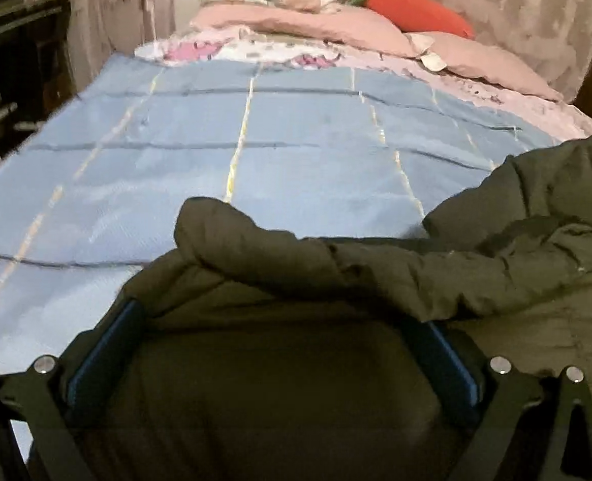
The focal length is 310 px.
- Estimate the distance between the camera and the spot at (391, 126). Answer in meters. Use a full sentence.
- Seen from the camera, the spot at (391, 126) lies at a depth of 0.361 m.
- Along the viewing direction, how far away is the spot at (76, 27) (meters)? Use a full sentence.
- In this image, the depth of the spot at (76, 27) is roughly 0.863 m.
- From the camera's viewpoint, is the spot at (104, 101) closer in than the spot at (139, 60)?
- Yes.
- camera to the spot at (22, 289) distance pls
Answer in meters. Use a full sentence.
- The z-distance from the camera to the spot at (22, 289) is 0.150 m.
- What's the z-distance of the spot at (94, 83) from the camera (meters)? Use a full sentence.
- The distance between the lens and the spot at (94, 83) is 0.397 m.
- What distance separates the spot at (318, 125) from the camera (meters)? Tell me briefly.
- The spot at (318, 125) sits 0.338 m from the camera.
